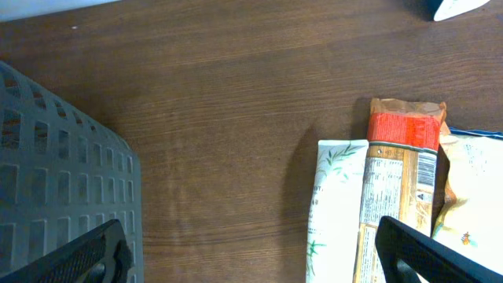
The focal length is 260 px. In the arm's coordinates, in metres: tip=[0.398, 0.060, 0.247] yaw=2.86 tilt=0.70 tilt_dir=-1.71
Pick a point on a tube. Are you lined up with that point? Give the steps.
Tube: at (334, 211)
Spot straight below the gripper: (273, 211)
Gap right in the image ≈ 0.072 m
Gap up in the image ≈ 0.002 m
Image right, in the arm's axes = (cos(yaw), sin(yaw)) = (cos(2.86), sin(2.86)) = (-0.961, 0.278)
Image up, in the arm's axes = (-sin(yaw), cos(yaw)) = (-0.278, -0.961)
Move = gap right × image right + gap up × image up = 0.072 × (-0.961, 0.278) + 0.002 × (-0.278, -0.961) = (-0.070, 0.018) m
Target = tip + move = (0.398, 0.060) + (-0.070, 0.018) = (0.328, 0.078) m
Length of the move = √((-0.070)² + 0.018²) = 0.072 m
Lined up (within 0.02 m)? 0.072 ≥ 0.02, so no
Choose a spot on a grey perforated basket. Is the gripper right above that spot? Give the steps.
Grey perforated basket: at (71, 185)
Spot straight below the gripper: (273, 211)
Gap right in the image ≈ -0.164 m
Gap up in the image ≈ 0.023 m
Image right, in the arm's axes = (cos(yaw), sin(yaw)) = (cos(2.86), sin(2.86)) = (-0.961, 0.278)
Image up, in the arm's axes = (-sin(yaw), cos(yaw)) = (-0.278, -0.961)
Move = gap right × image right + gap up × image up = -0.164 × (-0.961, 0.278) + 0.023 × (-0.278, -0.961) = (0.151, -0.068) m
Target = tip + move = (0.398, 0.060) + (0.151, -0.068) = (0.549, -0.008) m
Length of the move = √(0.151² + (-0.068)²) = 0.166 m
Lined up (within 0.02 m)? 0.166 ≥ 0.02, so no
